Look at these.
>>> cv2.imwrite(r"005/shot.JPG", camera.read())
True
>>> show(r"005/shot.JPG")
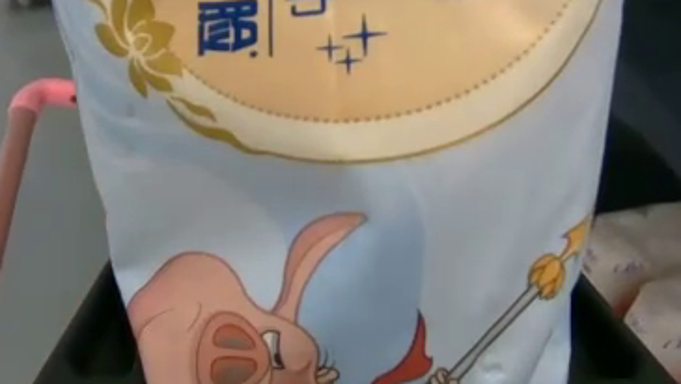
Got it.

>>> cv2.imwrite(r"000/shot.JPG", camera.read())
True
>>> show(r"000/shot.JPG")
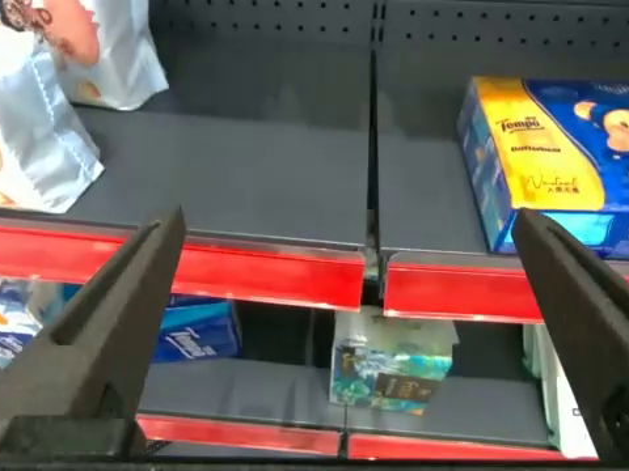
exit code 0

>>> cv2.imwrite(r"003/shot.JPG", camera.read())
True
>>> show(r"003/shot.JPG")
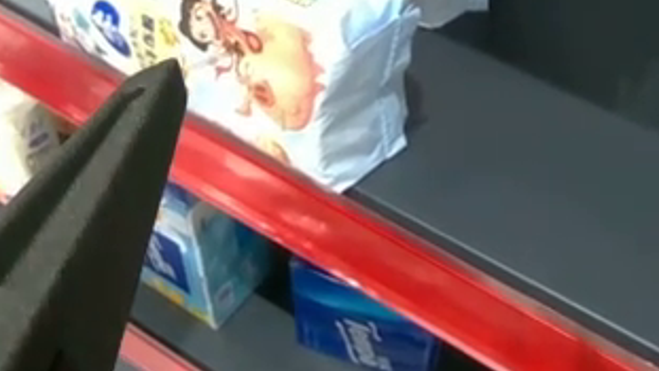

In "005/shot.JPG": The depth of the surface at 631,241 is 0.805 m.
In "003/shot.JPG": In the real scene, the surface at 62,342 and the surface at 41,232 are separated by 0.014 m, point to point.
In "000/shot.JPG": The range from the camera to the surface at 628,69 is 0.437 m.
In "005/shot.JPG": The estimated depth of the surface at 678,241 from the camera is 0.811 m.
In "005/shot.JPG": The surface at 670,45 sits 0.635 m from the camera.
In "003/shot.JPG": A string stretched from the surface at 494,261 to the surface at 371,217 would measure 0.063 m.
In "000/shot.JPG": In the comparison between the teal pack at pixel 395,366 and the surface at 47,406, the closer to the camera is the surface at 47,406.
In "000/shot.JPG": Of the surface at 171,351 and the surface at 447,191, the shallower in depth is the surface at 447,191.
